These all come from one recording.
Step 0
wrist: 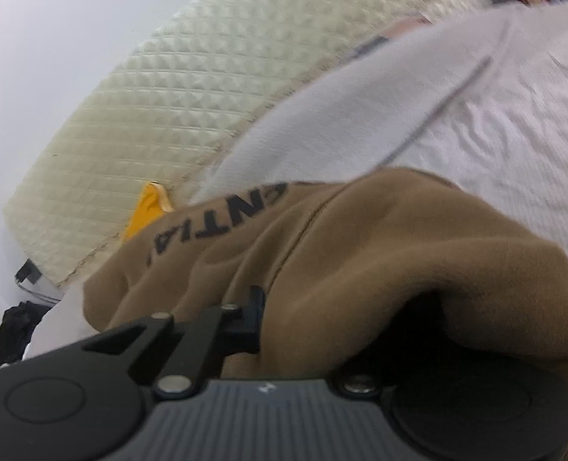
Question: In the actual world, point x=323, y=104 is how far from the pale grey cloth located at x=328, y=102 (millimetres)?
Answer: 9

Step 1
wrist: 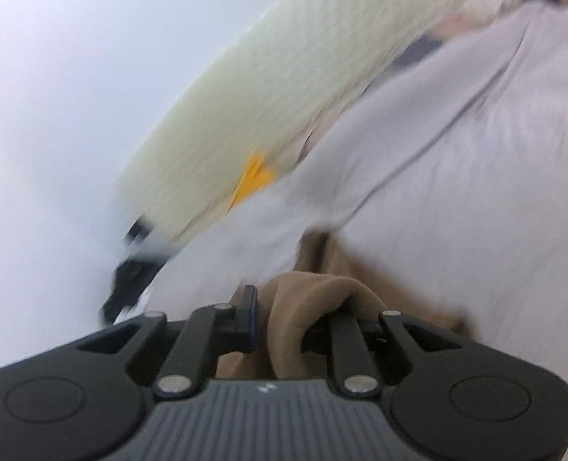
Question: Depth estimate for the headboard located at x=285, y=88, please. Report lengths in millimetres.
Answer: 951

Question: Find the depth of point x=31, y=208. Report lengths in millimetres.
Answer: 1272

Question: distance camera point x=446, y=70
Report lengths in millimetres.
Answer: 629

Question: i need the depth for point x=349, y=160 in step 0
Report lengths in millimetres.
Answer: 463

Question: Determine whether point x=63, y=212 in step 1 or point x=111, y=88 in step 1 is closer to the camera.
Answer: point x=111, y=88 in step 1

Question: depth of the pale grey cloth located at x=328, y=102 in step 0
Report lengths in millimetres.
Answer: 493

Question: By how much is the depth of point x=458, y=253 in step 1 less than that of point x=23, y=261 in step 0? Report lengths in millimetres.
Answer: 524

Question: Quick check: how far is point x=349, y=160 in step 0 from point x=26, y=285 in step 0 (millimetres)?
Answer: 1351

